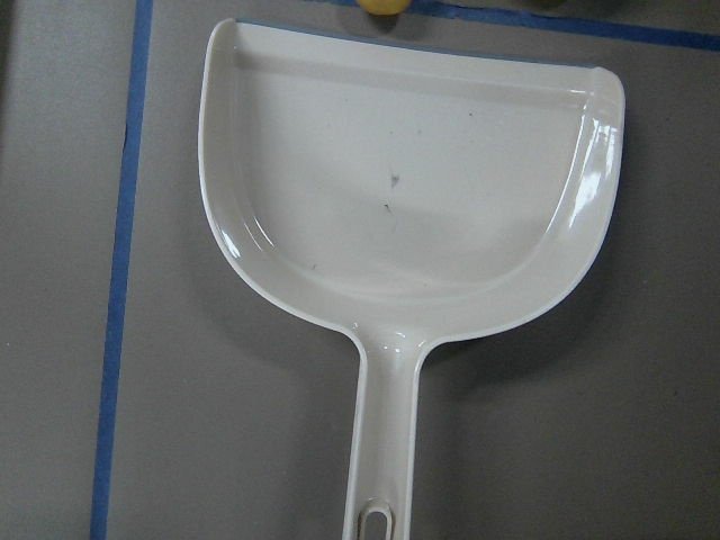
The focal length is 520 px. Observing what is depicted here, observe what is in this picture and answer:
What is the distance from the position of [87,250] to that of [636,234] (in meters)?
0.331

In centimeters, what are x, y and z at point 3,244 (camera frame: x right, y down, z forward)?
(-21.3, -1.7, 31.1)

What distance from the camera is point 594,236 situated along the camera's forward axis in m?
0.296

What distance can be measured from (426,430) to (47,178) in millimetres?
273

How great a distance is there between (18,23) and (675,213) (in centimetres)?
41.2

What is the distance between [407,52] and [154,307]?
8.44 inches

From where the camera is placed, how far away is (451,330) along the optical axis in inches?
11.26

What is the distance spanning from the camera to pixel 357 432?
274mm

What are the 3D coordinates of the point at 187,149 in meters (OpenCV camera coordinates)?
(-0.103, -0.074, 0.312)

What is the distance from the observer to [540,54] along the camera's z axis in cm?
31.6

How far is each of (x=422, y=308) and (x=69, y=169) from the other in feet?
0.739

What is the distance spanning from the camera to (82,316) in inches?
12.30

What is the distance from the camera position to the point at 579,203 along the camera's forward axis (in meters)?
0.309

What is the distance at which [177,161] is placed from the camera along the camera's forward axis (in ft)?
1.025

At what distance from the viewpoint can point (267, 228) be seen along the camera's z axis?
31.2 centimetres

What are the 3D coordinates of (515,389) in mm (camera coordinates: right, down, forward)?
(94, 71, 318)

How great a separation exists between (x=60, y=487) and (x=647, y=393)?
0.361m

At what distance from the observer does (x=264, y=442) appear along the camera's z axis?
31.6 cm
